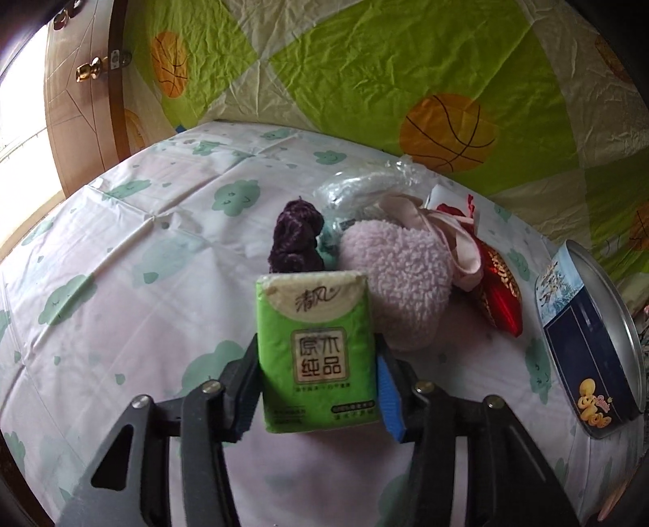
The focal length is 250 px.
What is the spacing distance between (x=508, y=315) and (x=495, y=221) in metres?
0.253

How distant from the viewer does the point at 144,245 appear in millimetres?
163

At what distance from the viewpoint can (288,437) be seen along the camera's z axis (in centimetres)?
10.1

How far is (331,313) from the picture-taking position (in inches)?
3.83

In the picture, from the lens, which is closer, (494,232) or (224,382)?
(224,382)

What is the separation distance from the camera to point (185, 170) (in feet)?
0.829

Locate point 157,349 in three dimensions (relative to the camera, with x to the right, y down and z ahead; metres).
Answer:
(-0.091, 0.041, 0.115)

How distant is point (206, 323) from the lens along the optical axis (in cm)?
13.3

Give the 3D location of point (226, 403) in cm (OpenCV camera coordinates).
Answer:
(-2.9, 4.1, 6.9)

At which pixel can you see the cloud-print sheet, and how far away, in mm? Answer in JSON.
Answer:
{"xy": [122, 308], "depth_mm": 125}

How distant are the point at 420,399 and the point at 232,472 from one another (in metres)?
0.090

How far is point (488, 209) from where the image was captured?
0.323 metres

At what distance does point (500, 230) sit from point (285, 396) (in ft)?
1.199

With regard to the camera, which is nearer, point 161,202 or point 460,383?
point 460,383

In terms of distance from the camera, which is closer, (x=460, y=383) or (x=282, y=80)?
(x=460, y=383)

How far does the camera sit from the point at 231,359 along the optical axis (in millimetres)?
122

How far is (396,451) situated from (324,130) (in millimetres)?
430

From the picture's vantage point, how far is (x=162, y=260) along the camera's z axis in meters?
0.157
